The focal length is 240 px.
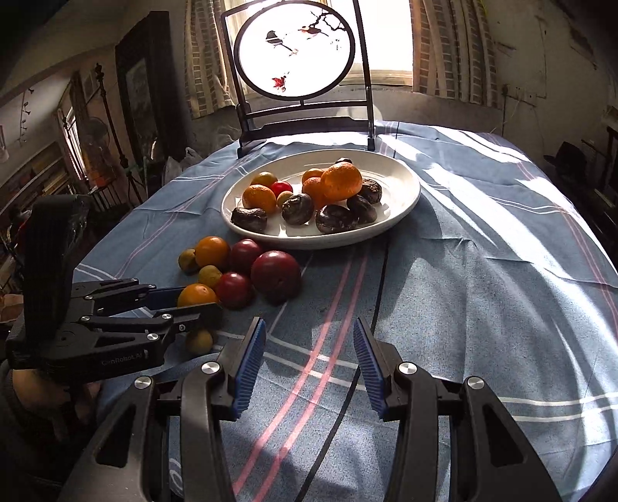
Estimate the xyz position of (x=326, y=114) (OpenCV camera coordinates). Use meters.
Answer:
(0.090, -0.823, 1.130)

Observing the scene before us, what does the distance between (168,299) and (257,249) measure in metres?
0.094

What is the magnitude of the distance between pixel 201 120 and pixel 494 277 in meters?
1.797

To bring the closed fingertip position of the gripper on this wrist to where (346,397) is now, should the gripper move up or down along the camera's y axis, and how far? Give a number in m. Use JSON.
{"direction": "down", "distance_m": 0.048}

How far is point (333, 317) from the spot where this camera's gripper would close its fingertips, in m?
0.054

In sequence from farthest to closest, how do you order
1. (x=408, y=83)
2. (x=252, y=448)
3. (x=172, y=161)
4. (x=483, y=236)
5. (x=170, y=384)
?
(x=172, y=161) → (x=408, y=83) → (x=483, y=236) → (x=252, y=448) → (x=170, y=384)

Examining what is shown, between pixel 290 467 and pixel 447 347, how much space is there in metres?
0.122

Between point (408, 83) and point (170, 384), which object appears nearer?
point (170, 384)

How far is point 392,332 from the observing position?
0.533ft

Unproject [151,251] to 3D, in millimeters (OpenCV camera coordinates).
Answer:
(-240, -18, 301)

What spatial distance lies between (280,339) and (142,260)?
0.260m

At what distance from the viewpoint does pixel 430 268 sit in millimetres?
191

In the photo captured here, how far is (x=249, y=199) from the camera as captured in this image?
27.6cm

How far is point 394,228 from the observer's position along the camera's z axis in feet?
0.819

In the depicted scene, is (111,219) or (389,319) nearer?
(389,319)

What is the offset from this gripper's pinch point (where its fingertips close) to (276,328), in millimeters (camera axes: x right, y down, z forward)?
(-28, 14, 51)

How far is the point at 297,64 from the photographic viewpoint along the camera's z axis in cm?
43.7

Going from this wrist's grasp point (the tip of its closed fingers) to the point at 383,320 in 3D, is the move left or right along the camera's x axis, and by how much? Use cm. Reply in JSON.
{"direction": "right", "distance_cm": 5.5}

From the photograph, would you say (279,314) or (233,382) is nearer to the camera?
(233,382)

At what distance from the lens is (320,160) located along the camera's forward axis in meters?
0.383

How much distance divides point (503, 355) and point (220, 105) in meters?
1.439

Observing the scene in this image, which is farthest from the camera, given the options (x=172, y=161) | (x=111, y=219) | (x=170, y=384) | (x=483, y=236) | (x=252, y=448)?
(x=111, y=219)

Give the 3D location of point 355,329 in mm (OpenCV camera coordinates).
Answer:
(23, 34, 117)

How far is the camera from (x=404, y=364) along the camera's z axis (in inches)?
3.09

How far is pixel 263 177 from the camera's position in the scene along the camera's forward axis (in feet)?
1.037

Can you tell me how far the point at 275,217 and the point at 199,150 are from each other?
5.060 feet

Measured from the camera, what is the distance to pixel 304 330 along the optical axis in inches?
6.95
